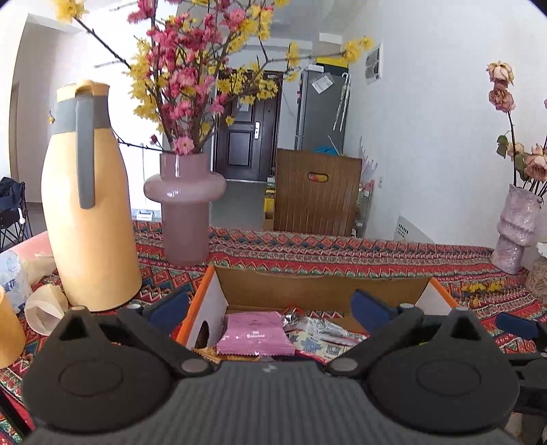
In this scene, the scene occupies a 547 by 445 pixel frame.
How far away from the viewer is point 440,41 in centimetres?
85.6

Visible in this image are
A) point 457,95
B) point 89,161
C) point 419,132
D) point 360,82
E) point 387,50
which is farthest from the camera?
point 360,82

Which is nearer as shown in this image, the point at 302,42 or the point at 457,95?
the point at 457,95

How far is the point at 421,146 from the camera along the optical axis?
1.23m

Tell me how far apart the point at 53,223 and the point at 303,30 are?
13.216 feet

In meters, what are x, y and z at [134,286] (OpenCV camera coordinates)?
(-0.206, 0.088, 0.339)

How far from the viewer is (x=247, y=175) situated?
4.69 metres

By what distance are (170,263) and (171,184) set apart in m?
0.15

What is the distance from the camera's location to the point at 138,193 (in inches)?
102.31

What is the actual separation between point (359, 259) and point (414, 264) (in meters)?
0.14

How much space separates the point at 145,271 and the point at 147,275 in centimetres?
1.2

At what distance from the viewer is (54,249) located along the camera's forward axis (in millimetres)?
257

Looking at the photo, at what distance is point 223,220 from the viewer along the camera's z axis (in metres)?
2.87

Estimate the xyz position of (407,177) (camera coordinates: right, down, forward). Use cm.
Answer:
(84.7, -31.4, 140.7)

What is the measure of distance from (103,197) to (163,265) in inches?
8.08

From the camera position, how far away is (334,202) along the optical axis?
3.749 feet

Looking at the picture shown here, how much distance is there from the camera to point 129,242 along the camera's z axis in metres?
0.33

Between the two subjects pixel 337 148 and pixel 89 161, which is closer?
pixel 89 161

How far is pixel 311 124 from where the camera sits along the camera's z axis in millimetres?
2809

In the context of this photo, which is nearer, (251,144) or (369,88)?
(369,88)

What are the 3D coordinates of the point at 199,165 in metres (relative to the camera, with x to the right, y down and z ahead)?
(-0.116, -0.102, 0.399)

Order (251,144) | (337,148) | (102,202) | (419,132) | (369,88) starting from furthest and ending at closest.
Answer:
(251,144), (337,148), (369,88), (419,132), (102,202)

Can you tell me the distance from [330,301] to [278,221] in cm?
86.3
